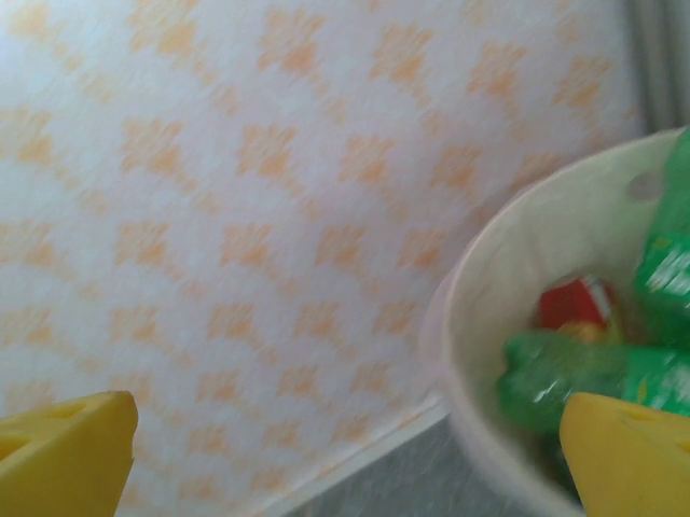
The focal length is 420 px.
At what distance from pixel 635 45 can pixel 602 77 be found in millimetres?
34

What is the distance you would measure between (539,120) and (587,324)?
218 millimetres

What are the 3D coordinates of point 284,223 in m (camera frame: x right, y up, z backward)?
(-0.063, 0.031, -0.410)

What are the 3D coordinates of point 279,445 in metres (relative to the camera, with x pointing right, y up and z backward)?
(-0.094, -0.256, -0.564)

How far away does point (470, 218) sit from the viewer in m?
0.457

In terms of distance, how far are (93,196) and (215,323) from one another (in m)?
0.171

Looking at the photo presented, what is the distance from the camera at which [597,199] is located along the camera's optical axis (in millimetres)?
323

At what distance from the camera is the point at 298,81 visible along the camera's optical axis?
13.73 inches

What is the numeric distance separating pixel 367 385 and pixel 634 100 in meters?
0.440

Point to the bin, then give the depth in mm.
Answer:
[464,324], 284 mm

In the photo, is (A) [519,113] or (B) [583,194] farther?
(A) [519,113]

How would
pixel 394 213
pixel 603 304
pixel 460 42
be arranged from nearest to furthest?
pixel 603 304 → pixel 460 42 → pixel 394 213

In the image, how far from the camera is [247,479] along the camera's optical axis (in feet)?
1.912

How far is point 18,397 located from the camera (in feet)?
1.430

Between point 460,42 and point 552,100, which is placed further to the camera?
point 552,100

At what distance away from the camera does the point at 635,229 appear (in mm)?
334

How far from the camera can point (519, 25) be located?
0.366m

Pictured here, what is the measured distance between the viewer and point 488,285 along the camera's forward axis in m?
0.318
